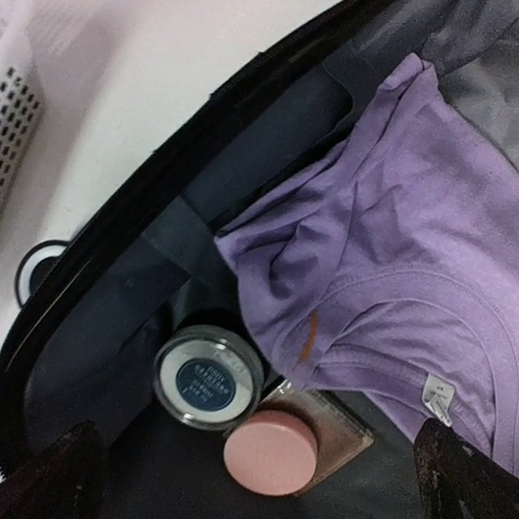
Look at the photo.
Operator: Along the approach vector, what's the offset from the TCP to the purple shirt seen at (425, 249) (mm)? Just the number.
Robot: 133
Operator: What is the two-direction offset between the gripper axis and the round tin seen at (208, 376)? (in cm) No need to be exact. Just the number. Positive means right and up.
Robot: (-3, -6)
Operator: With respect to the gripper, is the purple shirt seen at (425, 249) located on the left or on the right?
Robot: right
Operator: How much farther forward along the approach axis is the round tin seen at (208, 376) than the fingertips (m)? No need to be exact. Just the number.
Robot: 0.09
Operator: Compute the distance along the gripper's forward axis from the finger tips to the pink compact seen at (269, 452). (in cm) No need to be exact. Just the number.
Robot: 6
